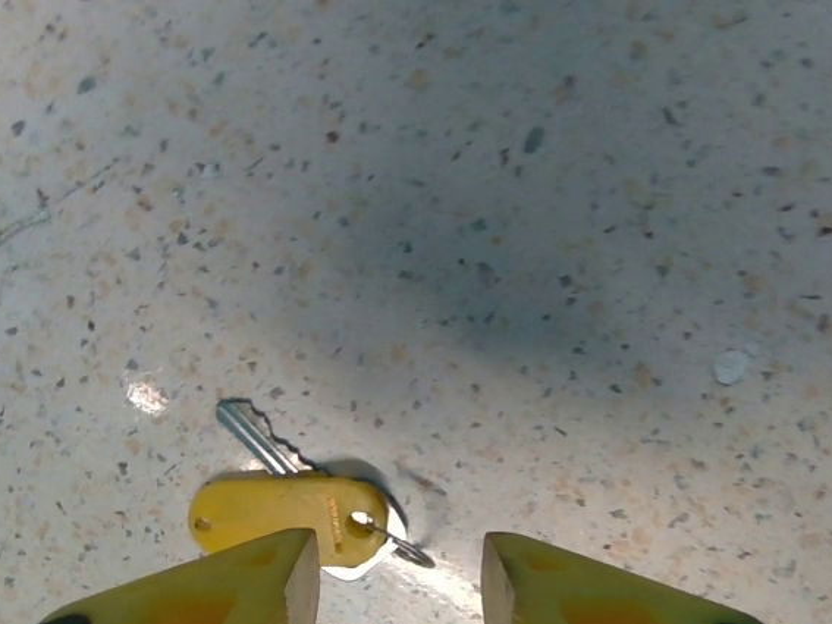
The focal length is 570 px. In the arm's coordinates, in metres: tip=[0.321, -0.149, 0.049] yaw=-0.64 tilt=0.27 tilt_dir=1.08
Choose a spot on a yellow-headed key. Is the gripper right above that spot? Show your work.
Yellow-headed key: pixel (236, 510)
Spot straight below the gripper: (407, 465)
Error right in the image ≈ -0.041 m
Error up in the image ≈ -0.012 m
Image right, in the arm's axes = (cos(yaw), sin(yaw)) = (cos(-0.64), sin(-0.64)) = (0.802, -0.597)
Image up, in the arm's axes = (-sin(yaw), cos(yaw)) = (0.597, 0.802)
Move = error right · image right + error up · image up = -0.041 · (0.802, -0.597) + (-0.012) · (0.597, 0.802) = (-0.040, 0.015) m
New position = tip + move = (0.321, -0.149) + (-0.040, 0.015) = (0.281, -0.134) m
Distance to move = √((-0.040)² + 0.015²) = 0.043 m
Lined up (within 0.02 m)? 0.043 ≥ 0.02, so no
